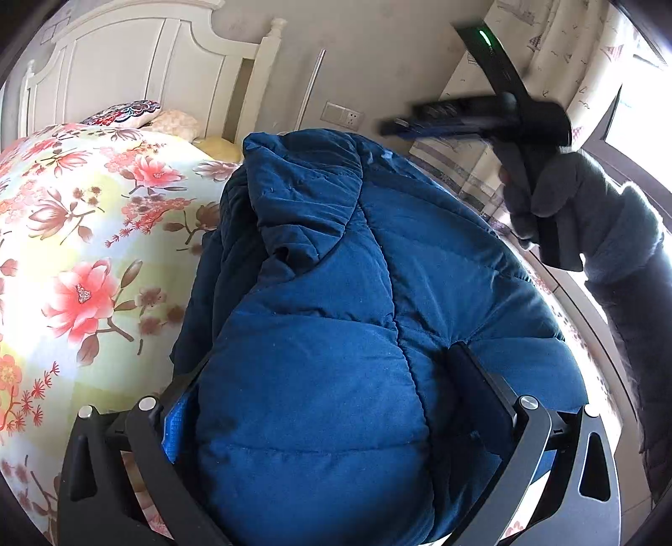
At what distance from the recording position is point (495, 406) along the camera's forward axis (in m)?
0.068

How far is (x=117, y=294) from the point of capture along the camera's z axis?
0.481ft

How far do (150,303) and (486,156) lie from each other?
35.58 inches

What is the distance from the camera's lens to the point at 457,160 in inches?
32.43

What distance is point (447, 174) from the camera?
862 mm

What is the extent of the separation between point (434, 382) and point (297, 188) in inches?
4.44

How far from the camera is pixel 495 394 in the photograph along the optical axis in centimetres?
7.0

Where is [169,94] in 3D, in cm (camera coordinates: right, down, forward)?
(-68.7, -75.0, 68.2)

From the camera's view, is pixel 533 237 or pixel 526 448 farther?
pixel 533 237

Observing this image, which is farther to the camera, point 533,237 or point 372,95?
point 372,95

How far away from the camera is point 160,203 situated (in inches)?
9.56

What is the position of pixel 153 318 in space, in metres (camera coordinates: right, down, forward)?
(-0.131, 0.028, 0.149)

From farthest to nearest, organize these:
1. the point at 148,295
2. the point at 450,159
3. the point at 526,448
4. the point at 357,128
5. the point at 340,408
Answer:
the point at 357,128
the point at 450,159
the point at 148,295
the point at 340,408
the point at 526,448

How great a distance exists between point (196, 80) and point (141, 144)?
2.503ft

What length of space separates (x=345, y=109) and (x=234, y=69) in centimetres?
50.7

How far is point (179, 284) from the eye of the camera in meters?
0.178

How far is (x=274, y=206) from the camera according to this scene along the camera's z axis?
0.375 ft

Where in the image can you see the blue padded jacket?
[336,294]
